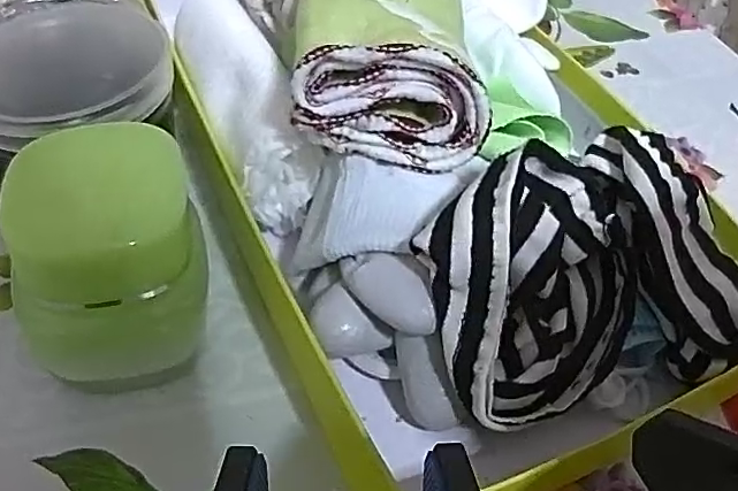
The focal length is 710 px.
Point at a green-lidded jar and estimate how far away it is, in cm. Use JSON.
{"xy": [99, 250], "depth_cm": 15.4}
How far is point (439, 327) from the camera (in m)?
0.170
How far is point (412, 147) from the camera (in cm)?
18.7
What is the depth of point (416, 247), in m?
0.173
